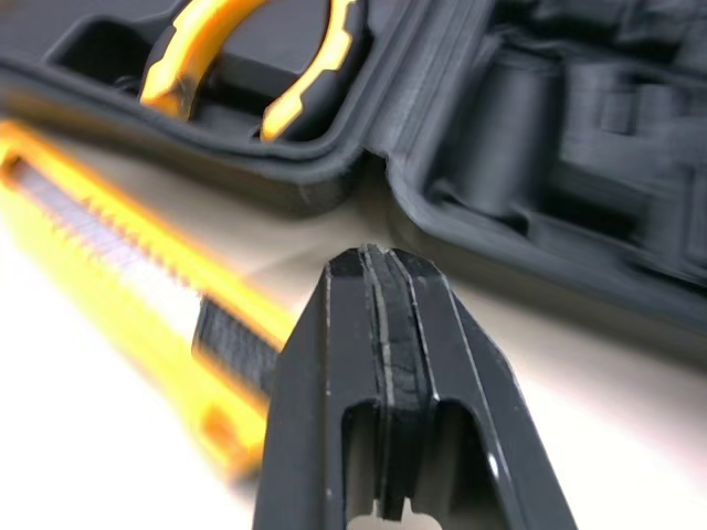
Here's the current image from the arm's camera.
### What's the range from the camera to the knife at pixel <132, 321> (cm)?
10.8

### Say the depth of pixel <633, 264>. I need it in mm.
108

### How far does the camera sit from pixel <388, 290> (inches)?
2.7

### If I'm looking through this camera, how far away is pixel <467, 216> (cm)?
11.4

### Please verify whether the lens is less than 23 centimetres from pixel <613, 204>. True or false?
True.

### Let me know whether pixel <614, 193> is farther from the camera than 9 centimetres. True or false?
True.

